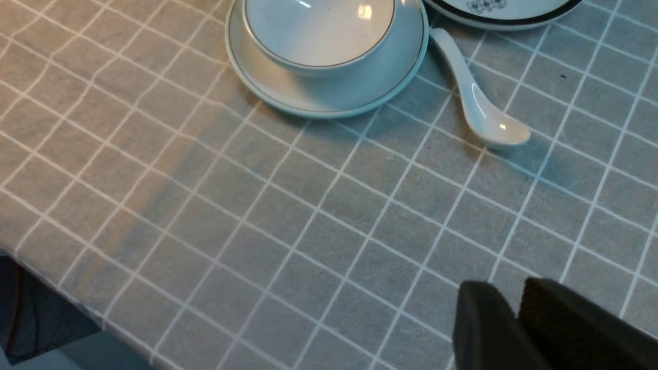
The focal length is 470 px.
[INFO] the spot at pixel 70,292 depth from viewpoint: 0.365 metres.
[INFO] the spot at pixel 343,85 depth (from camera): 0.406 metres.
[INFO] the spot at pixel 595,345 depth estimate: 0.080 metres.
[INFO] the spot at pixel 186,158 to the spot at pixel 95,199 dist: 0.081 metres.
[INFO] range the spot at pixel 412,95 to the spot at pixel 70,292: 0.327 metres.
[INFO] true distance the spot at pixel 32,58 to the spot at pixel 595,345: 0.513 metres.
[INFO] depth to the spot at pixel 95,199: 0.391 metres.
